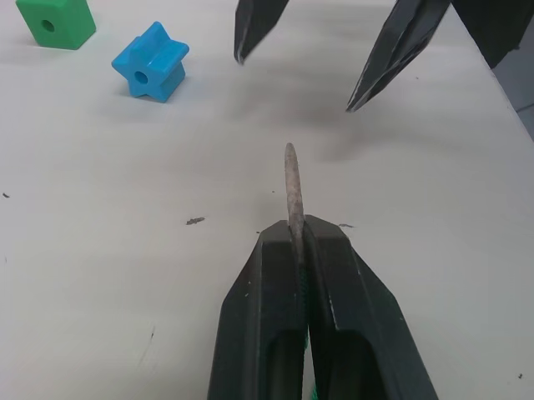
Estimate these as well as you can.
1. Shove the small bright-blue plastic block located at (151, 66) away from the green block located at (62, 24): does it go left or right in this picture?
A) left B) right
B
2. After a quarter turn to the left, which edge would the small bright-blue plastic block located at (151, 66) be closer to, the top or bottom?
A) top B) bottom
B
